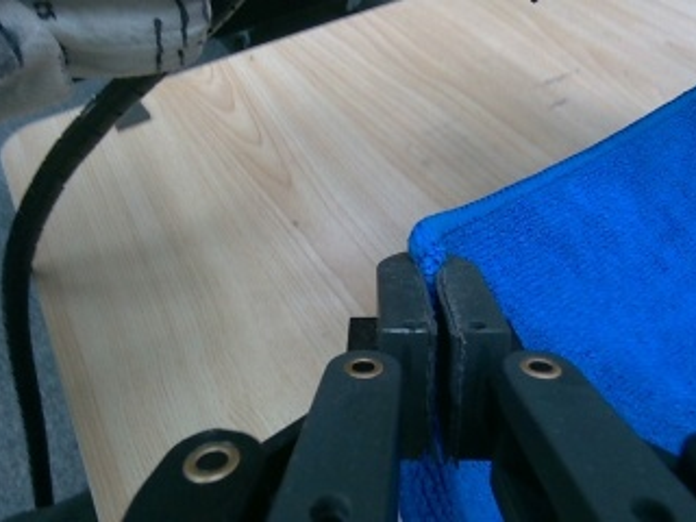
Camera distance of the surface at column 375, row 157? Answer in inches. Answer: ~10.5 inches.
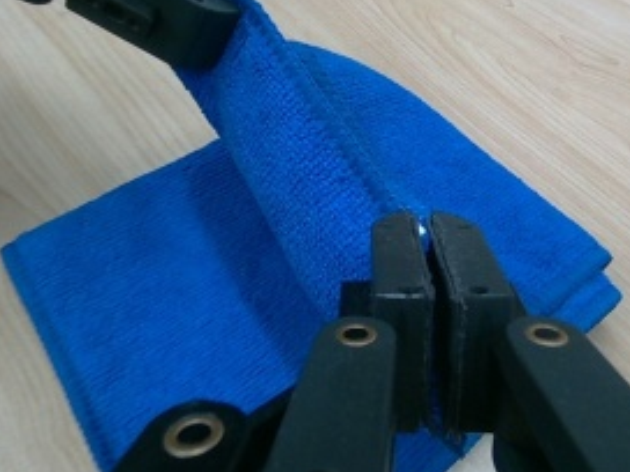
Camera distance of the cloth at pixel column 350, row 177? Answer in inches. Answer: ~4.5 inches.
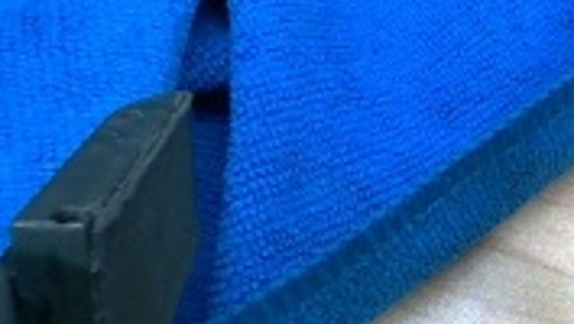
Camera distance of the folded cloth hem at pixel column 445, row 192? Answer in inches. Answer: ~3.9 inches.
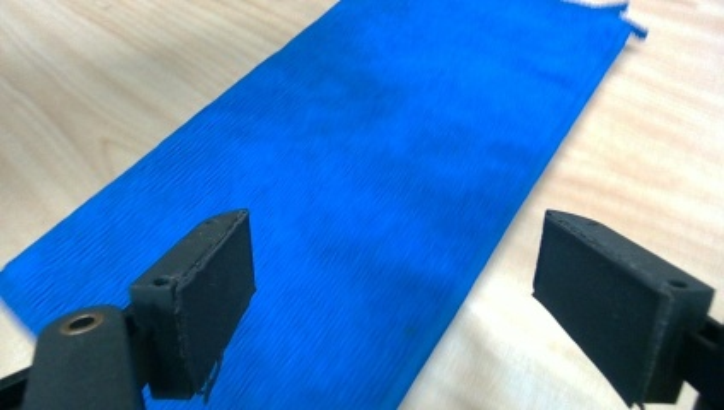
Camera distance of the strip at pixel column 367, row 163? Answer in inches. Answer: ~6.9 inches.
